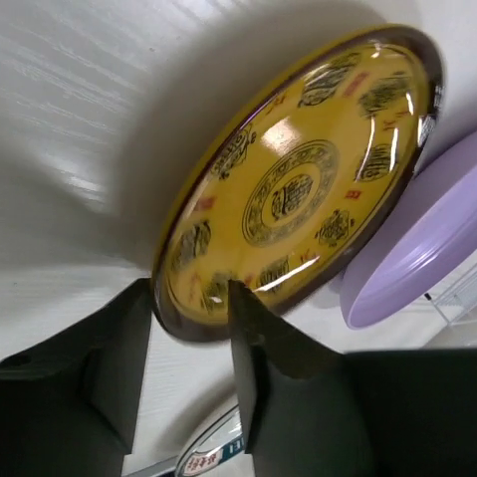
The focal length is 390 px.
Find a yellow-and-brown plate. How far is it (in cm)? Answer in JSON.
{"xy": [303, 176], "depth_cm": 16.6}
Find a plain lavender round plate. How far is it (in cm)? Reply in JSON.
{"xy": [451, 208], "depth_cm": 31.1}
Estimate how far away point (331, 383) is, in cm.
4.1
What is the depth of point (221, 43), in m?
0.107
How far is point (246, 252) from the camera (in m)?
0.178
